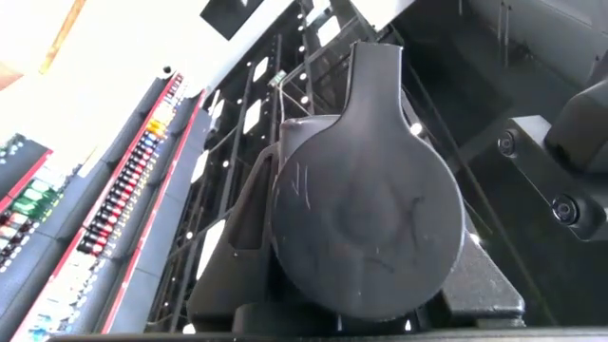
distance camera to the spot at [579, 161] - 7.6 in
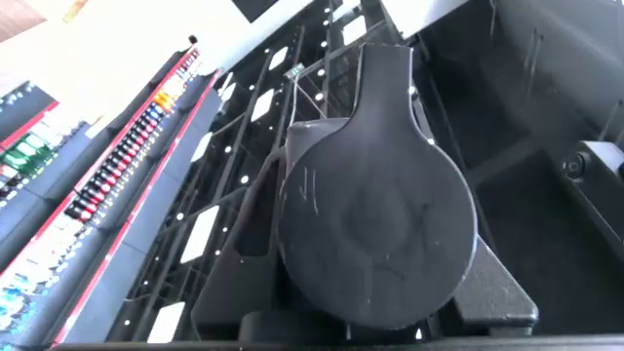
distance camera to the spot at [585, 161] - 9.0 in
